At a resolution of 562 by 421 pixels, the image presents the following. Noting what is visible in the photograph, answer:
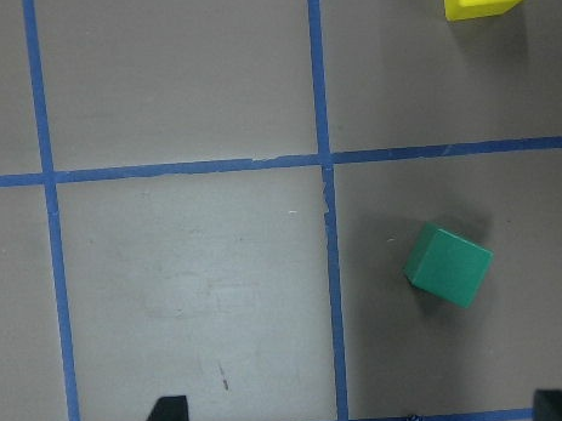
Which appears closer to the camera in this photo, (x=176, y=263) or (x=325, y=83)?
(x=325, y=83)

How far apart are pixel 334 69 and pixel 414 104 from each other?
72mm

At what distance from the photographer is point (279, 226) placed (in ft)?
1.595

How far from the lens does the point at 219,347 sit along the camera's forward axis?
50.8cm

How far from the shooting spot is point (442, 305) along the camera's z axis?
0.488m

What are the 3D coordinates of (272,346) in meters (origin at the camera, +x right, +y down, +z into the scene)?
(-0.007, 0.120, 0.504)

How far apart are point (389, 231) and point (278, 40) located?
18.3 centimetres

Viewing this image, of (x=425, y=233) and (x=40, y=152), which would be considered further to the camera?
(x=40, y=152)

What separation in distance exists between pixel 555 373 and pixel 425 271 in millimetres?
172

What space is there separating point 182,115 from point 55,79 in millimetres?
108

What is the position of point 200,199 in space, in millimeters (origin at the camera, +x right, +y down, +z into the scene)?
(-68, -9, 487)

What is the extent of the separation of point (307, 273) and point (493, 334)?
172mm

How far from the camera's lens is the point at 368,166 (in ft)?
1.548

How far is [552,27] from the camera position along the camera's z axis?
0.441 metres

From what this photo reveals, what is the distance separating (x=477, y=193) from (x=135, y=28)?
31.3 cm

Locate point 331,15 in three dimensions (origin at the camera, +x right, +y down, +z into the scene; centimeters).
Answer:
(4.1, -15.7, 45.3)

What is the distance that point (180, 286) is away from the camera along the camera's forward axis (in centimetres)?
50.1

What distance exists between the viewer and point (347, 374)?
19.84 inches

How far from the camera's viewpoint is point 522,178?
46.4 centimetres

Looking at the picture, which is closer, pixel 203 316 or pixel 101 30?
pixel 101 30

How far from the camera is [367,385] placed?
0.504 m
